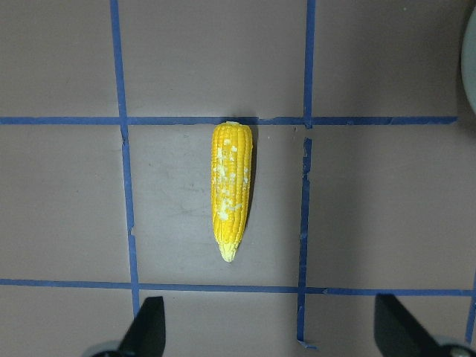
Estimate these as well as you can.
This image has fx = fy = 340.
quick check: the corn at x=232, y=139 left or right of the tool tip

left

how much further does the gripper need to advance to be level with the corn
(Unit: m)

0.250 meters

